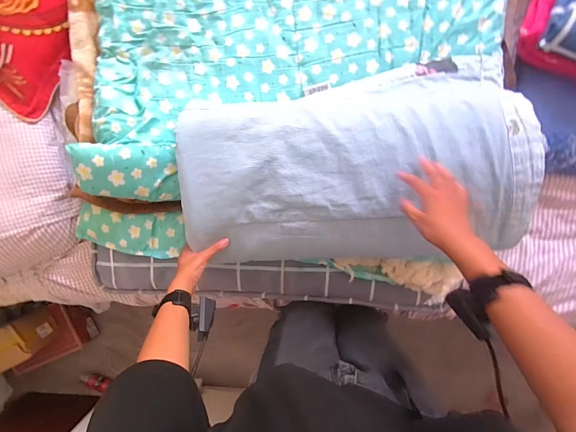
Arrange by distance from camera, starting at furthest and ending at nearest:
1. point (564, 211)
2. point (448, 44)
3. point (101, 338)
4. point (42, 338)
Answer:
point (101, 338), point (42, 338), point (564, 211), point (448, 44)

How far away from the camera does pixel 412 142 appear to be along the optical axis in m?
0.590

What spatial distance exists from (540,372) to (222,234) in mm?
493

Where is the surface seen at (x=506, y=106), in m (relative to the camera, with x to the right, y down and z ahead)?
(0.389, -0.197, 0.615)

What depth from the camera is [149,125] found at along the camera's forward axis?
0.648 m

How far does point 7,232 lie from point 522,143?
1.085 metres

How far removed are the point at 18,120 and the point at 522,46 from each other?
116.5cm

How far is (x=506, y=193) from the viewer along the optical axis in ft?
2.005

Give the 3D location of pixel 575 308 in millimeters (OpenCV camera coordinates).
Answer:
(689, 224, 839)

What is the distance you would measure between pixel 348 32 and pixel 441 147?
316 millimetres

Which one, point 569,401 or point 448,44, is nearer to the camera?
point 569,401

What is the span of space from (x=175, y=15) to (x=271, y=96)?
271 mm

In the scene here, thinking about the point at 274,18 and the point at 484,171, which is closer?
the point at 484,171

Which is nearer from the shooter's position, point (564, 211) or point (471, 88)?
point (471, 88)

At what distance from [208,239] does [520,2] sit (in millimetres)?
882

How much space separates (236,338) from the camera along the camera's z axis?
1454mm

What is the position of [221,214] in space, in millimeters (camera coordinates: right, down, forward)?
(-129, -2, 608)

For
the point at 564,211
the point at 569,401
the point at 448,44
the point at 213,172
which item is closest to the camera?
the point at 569,401

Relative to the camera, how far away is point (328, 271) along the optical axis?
2.458ft

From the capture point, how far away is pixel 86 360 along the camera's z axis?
50.92 inches

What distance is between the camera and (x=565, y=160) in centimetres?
78.2

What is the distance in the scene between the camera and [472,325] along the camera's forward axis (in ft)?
1.473

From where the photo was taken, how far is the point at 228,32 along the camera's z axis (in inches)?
28.07
